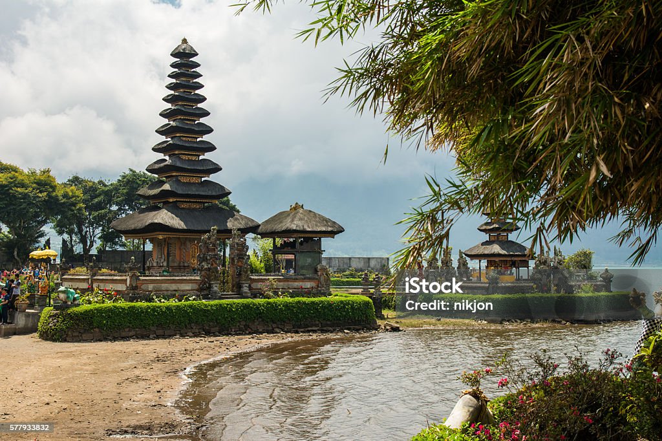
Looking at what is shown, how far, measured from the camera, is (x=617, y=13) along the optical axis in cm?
463

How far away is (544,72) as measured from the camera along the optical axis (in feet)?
16.3

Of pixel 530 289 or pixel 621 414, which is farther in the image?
pixel 530 289

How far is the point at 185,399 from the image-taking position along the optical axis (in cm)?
1402

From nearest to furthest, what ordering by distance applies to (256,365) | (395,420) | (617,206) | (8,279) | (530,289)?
(617,206) < (395,420) < (256,365) < (8,279) < (530,289)

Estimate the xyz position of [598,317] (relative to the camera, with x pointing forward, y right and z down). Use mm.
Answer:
(35188, 15771, 5702)

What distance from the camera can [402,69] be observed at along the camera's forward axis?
6664 mm

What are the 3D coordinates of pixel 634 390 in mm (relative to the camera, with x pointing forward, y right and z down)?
(6270, 3191, 1784)

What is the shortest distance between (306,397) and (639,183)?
37.9 feet

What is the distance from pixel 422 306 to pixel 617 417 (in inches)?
1171

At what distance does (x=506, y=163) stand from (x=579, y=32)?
4.72 ft

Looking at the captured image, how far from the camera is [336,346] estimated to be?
76.9 ft

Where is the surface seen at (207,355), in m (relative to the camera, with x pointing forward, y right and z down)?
(20.19, -4.19, 4.56)

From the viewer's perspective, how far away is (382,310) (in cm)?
3578

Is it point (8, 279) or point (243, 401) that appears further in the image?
point (8, 279)

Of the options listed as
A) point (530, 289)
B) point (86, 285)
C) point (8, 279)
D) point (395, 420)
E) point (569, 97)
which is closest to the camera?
point (569, 97)

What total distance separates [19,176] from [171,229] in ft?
93.4

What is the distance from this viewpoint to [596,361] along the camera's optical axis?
20141 millimetres

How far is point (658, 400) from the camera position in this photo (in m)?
5.97

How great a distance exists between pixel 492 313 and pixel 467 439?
2928 cm

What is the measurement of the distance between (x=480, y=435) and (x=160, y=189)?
33392 millimetres

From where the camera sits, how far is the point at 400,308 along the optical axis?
117 feet

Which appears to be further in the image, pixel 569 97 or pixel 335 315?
pixel 335 315
